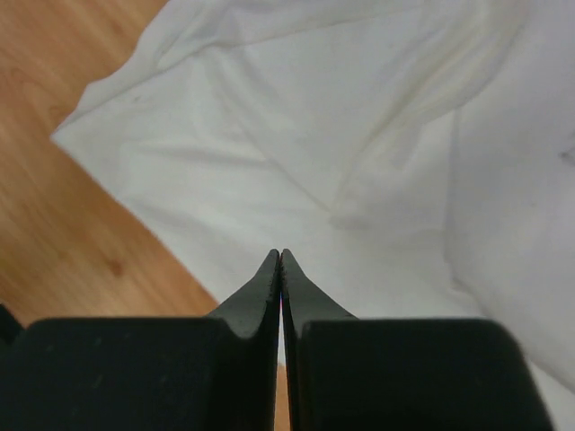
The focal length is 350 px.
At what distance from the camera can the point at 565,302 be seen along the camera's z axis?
21.9 centimetres

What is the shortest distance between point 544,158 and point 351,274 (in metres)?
0.137

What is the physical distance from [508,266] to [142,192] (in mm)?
256

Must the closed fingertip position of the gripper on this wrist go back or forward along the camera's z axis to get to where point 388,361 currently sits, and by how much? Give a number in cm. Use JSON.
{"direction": "back", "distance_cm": 11.7}

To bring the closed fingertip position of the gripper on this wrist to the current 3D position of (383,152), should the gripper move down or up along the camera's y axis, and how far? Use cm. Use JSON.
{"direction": "up", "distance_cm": 6.0}

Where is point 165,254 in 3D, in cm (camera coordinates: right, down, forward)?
(-9.1, 3.2, 27.0)

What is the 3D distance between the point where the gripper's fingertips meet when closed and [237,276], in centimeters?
11.7

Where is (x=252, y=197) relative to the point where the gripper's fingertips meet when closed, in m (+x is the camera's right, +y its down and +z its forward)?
(-0.020, -0.031, 0.094)

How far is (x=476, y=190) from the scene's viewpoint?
8.55 inches

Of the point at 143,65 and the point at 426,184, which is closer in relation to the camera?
the point at 426,184

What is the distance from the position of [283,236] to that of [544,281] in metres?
0.170

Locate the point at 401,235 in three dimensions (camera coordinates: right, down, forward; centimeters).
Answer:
(7.7, 1.4, 22.8)

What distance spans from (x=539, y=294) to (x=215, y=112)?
0.245 meters

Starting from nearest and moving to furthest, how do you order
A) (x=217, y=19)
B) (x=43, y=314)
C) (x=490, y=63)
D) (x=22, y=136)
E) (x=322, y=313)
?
(x=322, y=313)
(x=490, y=63)
(x=217, y=19)
(x=22, y=136)
(x=43, y=314)

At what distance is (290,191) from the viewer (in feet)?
0.782

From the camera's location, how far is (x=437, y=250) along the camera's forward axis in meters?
0.225

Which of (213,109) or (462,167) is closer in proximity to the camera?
(462,167)

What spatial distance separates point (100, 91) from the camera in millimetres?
256

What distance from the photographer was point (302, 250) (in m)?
0.244

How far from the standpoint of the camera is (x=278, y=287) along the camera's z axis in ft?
0.358

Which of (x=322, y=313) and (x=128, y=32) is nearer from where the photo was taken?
(x=322, y=313)

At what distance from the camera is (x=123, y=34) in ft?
0.809

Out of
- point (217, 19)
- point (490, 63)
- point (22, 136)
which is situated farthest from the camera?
point (22, 136)

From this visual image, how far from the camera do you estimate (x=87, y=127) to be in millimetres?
231

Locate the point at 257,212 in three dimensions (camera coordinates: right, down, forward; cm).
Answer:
(-1.8, -0.1, 24.4)

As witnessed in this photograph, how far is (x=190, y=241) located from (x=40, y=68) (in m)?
0.176

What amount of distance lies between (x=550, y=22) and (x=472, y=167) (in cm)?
8.9
